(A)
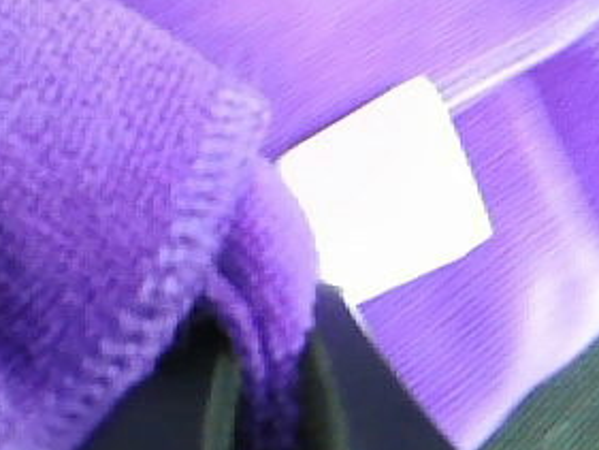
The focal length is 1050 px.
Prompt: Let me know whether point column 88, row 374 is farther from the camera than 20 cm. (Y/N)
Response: N.

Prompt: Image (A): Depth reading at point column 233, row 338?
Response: About 10.2 cm.

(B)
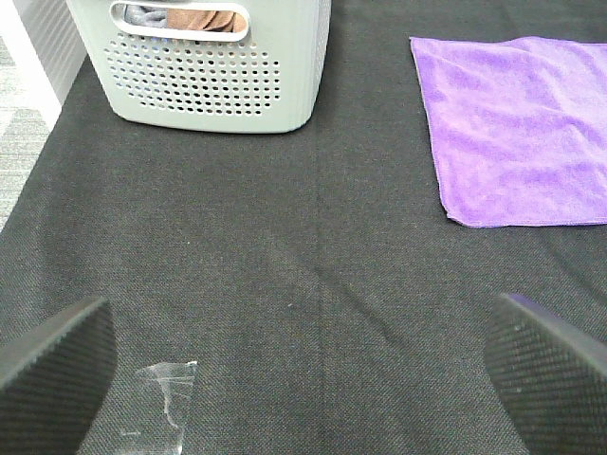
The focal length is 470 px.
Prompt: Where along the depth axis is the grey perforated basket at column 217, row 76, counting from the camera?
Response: About 45.3 cm.

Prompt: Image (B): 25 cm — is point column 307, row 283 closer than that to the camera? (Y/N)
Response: N.

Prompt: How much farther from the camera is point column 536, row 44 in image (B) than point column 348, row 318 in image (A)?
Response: 53.7 cm.

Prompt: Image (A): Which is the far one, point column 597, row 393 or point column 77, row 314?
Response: Point column 597, row 393.

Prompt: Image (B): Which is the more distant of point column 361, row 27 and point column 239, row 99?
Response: Point column 361, row 27.

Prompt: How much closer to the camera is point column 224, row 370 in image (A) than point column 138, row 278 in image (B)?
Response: 30.2 cm.

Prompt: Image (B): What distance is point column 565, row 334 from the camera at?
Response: About 9.6 cm.

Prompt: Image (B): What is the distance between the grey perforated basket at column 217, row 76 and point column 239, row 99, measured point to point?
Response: About 3.3 cm.

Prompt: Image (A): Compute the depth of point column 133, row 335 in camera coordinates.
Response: About 9.3 cm.

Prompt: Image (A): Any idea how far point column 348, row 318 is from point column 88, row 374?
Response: About 2.8 cm.

